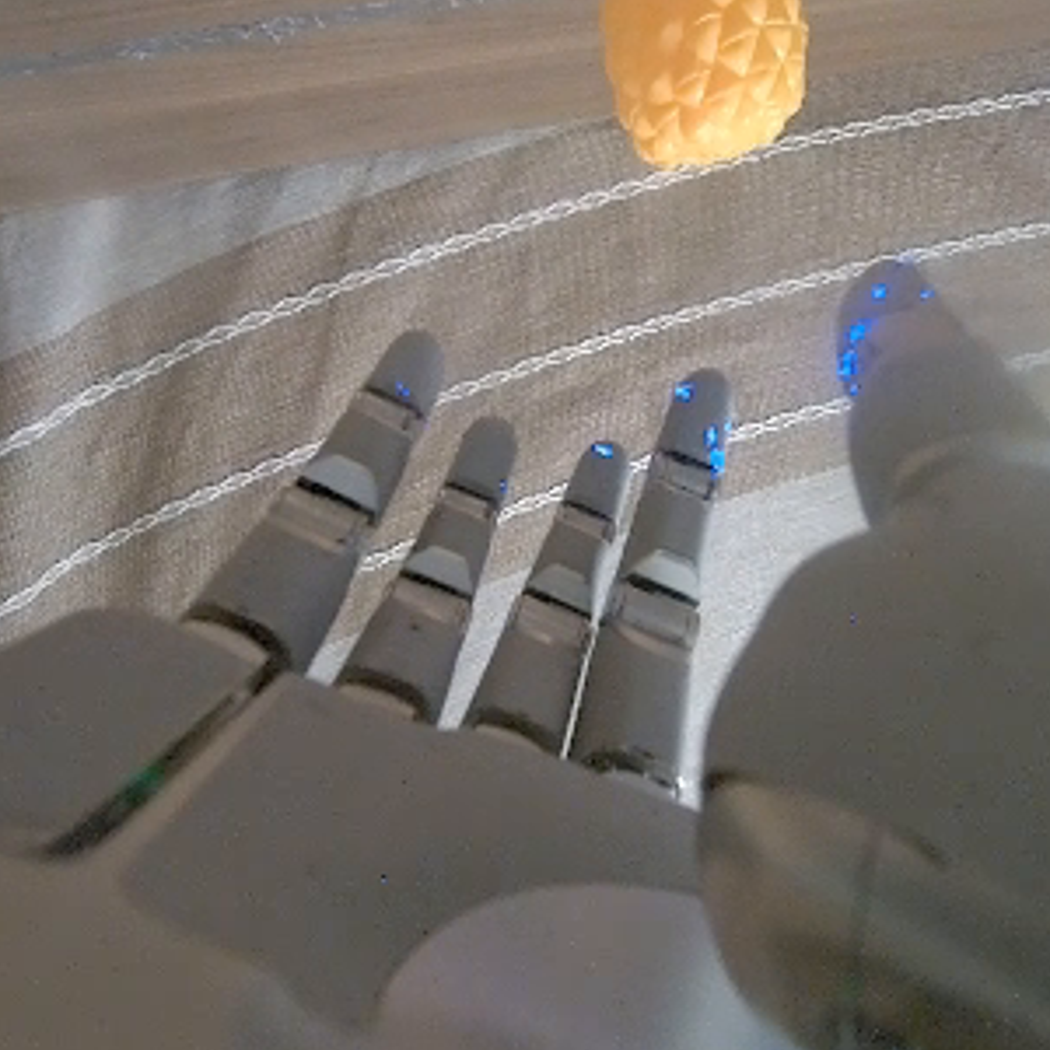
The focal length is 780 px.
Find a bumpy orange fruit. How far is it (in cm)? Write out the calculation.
Position in the image: (698, 43)
Opposite edges: (600, 28), (806, 28)
Size in the image = 806 − 600 = 206 px
True size ≈ 8.1 cm
Distance = focal length × true size / size in the image = 780 × 8.1 / 206 = 30.7 cm
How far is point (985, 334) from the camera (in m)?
0.706
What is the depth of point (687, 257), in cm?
66.1
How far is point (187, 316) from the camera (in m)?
0.623
